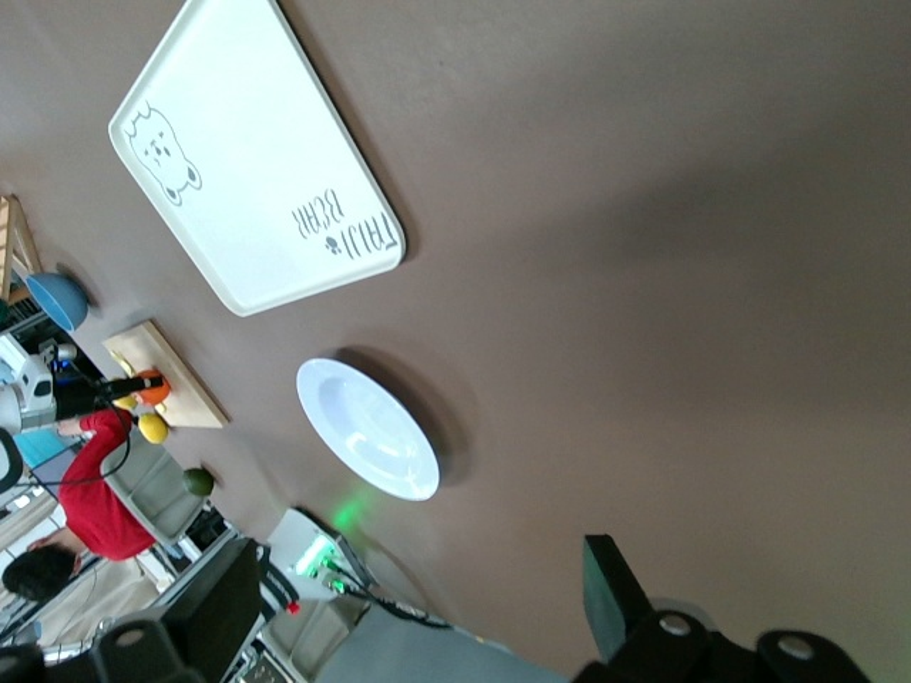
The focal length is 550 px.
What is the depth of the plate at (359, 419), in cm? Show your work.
Real span ~ 21.8 cm
Edges: (303, 364), (432, 493)
Span in the image = sqrt((432 - 303)**2 + (493 - 364)**2) = 182 px
Depth = focal length * real span / span in the image = 550 * 21.8 / 182 = 65.9 cm
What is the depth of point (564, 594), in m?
0.685
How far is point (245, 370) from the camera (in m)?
0.859
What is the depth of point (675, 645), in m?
0.098
